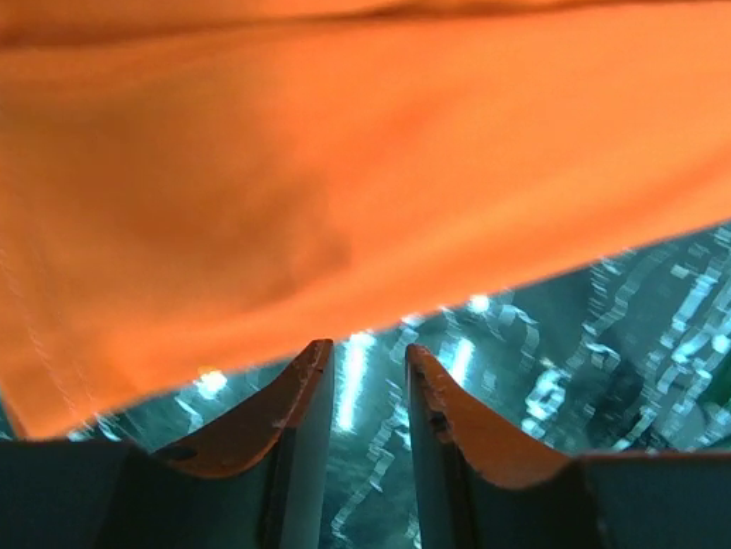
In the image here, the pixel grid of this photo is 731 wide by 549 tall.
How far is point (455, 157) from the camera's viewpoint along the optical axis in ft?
0.540

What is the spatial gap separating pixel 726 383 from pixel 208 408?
17.17 inches

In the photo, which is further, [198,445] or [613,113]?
[613,113]

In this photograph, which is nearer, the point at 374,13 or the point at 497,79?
the point at 374,13

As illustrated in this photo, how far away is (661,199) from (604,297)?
0.058m

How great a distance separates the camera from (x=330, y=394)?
133 millimetres

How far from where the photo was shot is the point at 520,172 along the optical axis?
0.594ft

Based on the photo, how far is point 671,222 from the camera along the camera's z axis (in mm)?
243

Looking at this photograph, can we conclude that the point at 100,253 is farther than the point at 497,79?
No

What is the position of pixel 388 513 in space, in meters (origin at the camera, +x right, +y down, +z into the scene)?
(0.013, 0.133, 0.304)

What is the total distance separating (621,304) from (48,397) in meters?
0.255

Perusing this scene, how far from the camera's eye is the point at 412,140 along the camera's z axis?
15.4 cm

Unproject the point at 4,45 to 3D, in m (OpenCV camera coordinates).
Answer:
(-0.067, -0.043, 0.103)

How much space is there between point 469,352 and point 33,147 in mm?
182

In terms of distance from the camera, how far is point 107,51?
11.0cm

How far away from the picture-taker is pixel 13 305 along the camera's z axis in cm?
12.6

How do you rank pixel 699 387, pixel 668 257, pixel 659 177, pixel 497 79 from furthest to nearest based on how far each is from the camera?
pixel 699 387 > pixel 668 257 > pixel 659 177 > pixel 497 79

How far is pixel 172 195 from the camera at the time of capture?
131mm

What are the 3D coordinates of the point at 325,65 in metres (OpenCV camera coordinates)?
(-0.009, -0.049, 0.129)

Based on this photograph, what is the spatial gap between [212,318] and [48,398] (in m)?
0.045

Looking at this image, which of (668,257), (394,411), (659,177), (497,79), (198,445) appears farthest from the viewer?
(668,257)

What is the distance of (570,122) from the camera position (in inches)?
7.00
